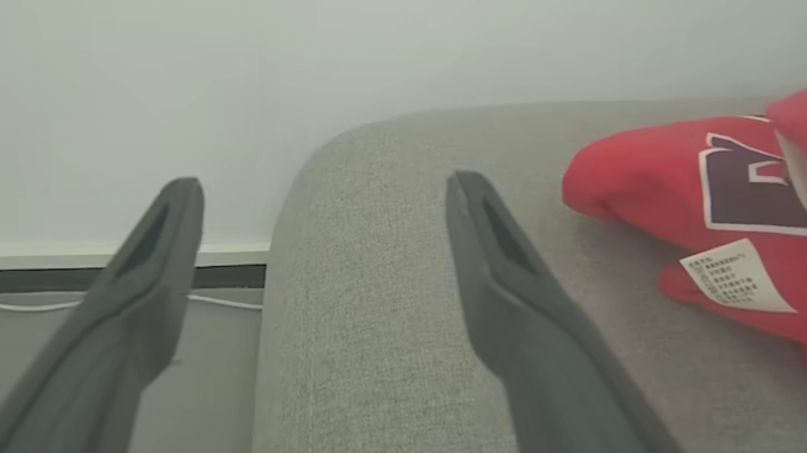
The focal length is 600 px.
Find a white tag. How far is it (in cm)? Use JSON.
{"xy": [726, 270], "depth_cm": 22.2}
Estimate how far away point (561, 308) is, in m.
0.078
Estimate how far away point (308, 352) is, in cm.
31.4
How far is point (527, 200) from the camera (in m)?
0.359
